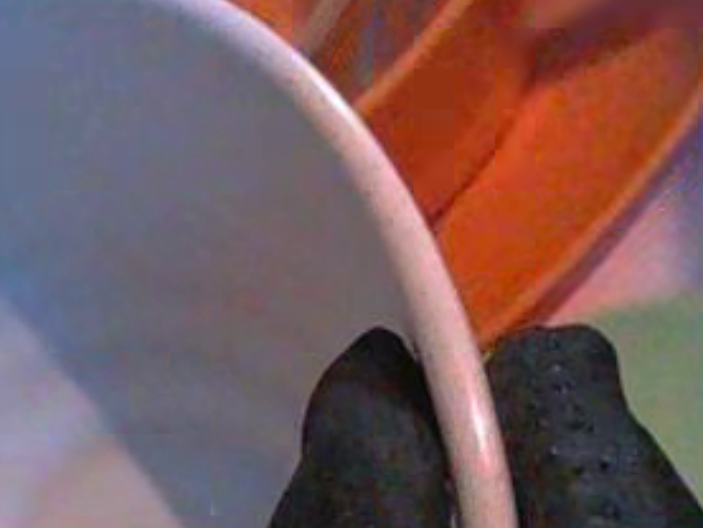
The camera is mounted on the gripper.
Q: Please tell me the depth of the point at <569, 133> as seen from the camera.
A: It's about 26.0 cm away.
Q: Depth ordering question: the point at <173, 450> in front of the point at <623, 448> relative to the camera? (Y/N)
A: N
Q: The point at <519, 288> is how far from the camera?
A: Somewhere near 23.1 cm.
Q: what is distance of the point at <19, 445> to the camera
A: Roughly 16.1 cm from the viewpoint.
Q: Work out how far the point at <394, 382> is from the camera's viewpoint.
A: That's 8.0 cm.
